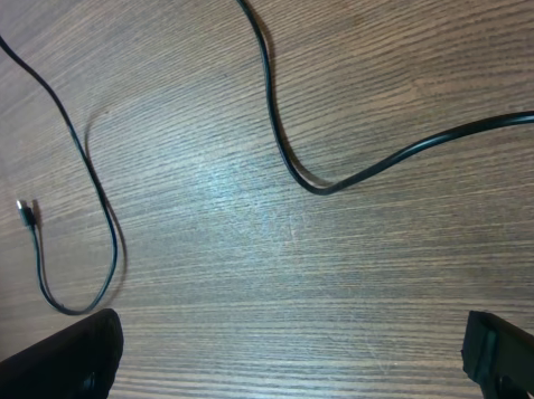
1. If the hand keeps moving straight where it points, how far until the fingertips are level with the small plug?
8.1 inches
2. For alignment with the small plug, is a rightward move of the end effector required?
no
